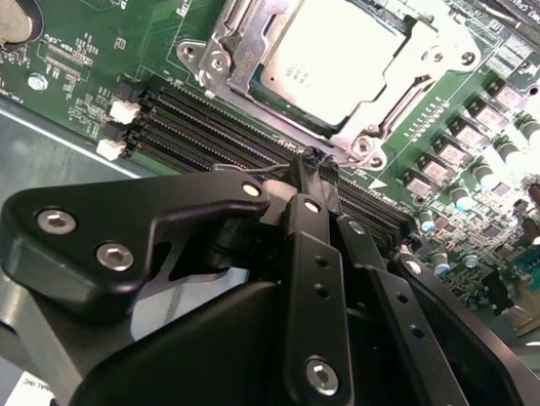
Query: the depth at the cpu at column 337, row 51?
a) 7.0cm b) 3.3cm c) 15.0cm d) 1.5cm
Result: c) 15.0cm
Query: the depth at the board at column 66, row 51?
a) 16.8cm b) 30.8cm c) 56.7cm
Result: a) 16.8cm
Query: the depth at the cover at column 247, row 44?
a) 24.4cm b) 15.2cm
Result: b) 15.2cm
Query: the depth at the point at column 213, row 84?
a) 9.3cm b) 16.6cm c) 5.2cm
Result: b) 16.6cm
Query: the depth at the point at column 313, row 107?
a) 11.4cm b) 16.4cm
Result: b) 16.4cm
